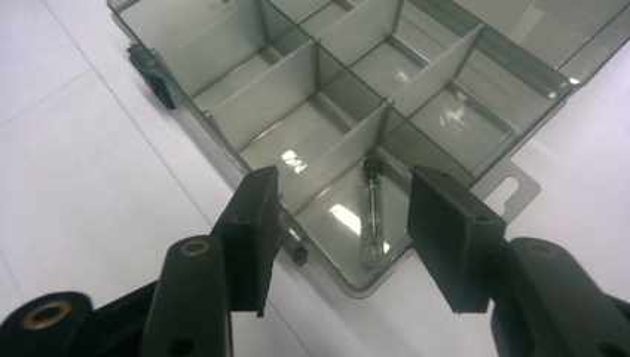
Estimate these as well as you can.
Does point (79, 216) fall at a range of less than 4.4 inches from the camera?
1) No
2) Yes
1
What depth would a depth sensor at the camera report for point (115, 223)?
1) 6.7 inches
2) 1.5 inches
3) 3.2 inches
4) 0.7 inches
1
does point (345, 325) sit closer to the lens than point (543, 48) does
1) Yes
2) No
1
